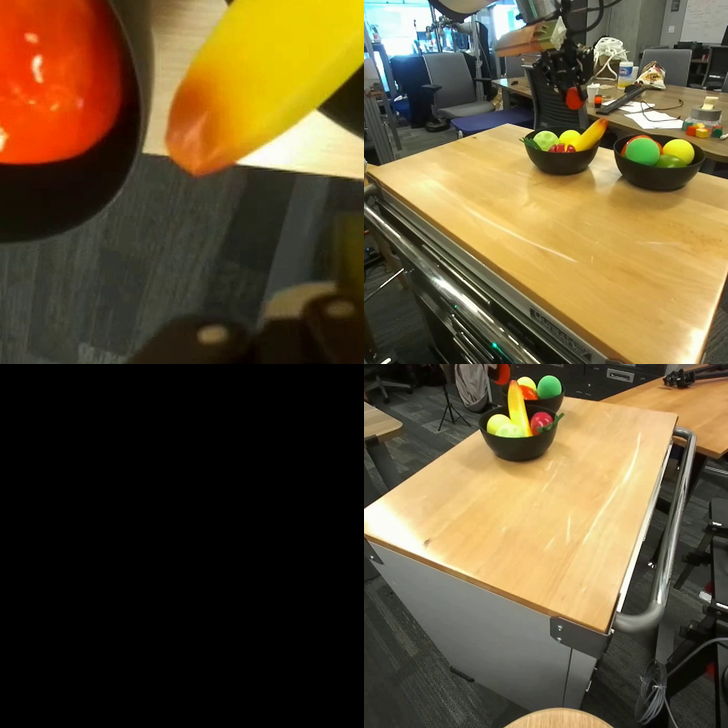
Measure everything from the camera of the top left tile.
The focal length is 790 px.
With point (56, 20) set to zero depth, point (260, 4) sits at -39 mm.
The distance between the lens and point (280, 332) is 123 mm.
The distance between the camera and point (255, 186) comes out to 1316 mm.
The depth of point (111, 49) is 272 mm.
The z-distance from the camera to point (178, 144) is 235 mm.
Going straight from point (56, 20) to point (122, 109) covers 48 mm.
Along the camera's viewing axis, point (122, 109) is 300 mm out.
